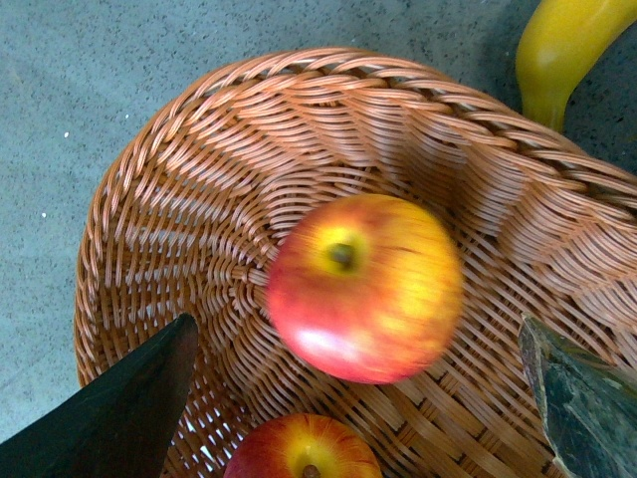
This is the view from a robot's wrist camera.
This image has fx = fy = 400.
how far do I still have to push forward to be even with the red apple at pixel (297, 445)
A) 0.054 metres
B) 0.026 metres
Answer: B)
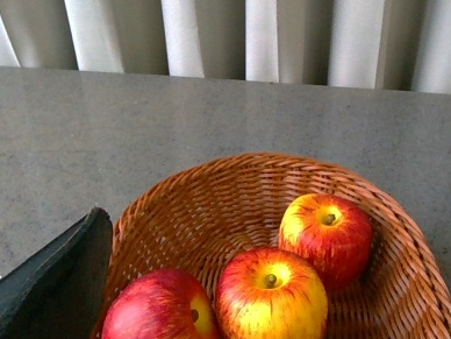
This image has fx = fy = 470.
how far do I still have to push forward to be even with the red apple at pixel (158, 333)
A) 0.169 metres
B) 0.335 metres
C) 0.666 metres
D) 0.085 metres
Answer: D)
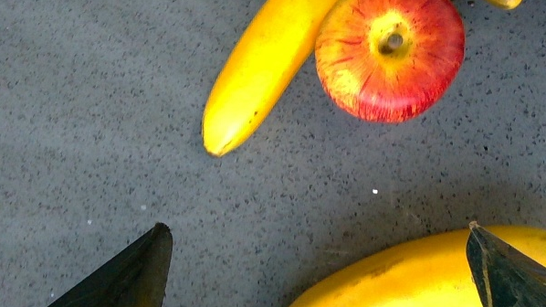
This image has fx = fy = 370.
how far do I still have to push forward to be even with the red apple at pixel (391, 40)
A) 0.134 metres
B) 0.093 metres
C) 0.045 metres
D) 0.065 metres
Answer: B)
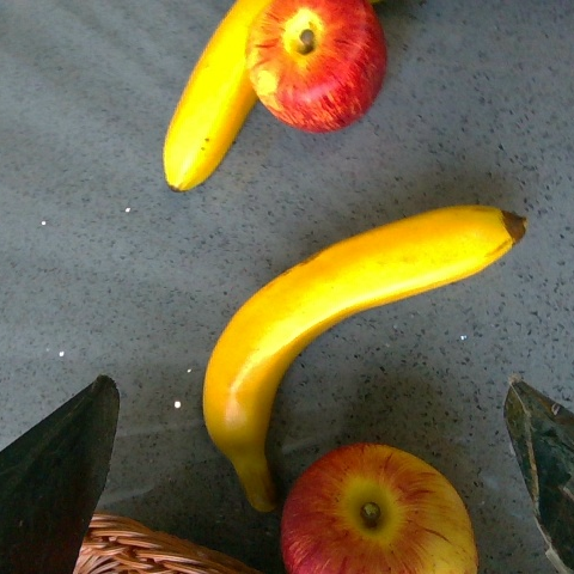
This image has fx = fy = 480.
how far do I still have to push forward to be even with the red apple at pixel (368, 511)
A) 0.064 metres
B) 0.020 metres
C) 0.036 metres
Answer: C)
